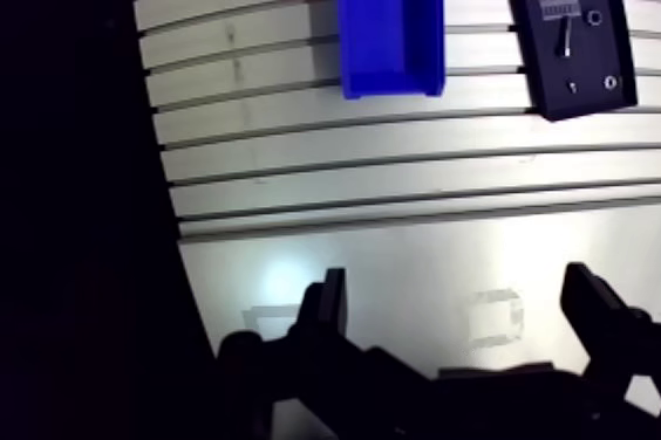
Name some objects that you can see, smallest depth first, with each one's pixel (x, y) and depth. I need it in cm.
- blue plastic bin: [389, 47], 47.5 cm
- black tray: [599, 74], 47.7 cm

